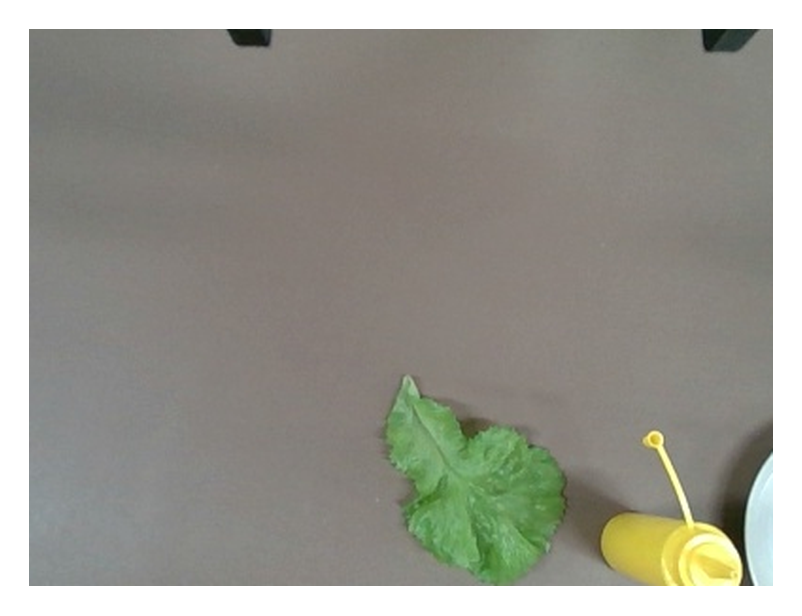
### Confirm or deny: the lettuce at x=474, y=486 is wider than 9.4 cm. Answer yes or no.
yes

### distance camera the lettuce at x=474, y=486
Roughly 55.9 cm.

